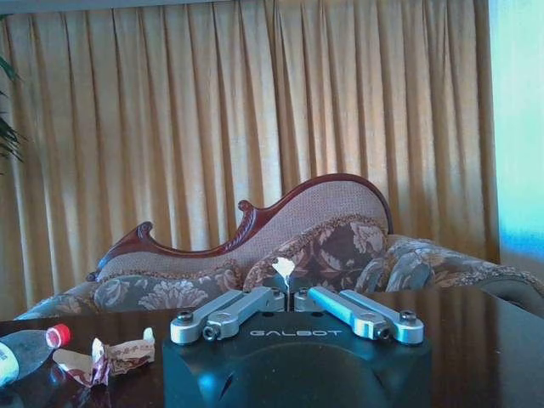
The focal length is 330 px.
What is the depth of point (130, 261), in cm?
177.0
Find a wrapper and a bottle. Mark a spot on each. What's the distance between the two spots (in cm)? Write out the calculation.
Wrapper: at (115, 354), depth ≈ 45.2 cm
Bottle: at (25, 348), depth ≈ 44.6 cm
Difference across the image ≈ 11.9 cm
Depth difference = 45.2 - 44.6 = 0.6 cm
Straight-line distance = √(difference across the image² + depth difference²) = √(11.9² + 0.6²) = 11.9 cm
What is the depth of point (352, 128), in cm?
240.7
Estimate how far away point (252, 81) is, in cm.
233.6
